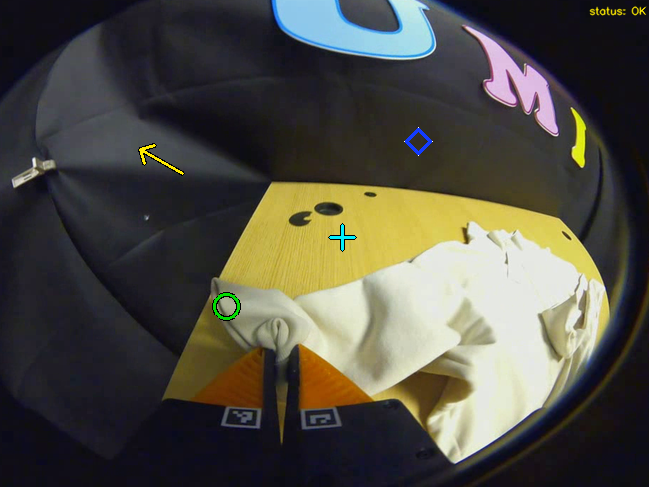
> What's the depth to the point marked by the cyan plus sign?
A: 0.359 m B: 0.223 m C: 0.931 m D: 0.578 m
A
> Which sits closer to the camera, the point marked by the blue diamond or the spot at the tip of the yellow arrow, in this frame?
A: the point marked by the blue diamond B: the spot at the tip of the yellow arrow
B
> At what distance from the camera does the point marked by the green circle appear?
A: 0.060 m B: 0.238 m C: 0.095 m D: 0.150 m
D
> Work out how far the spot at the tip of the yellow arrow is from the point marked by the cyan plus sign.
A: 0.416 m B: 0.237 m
A
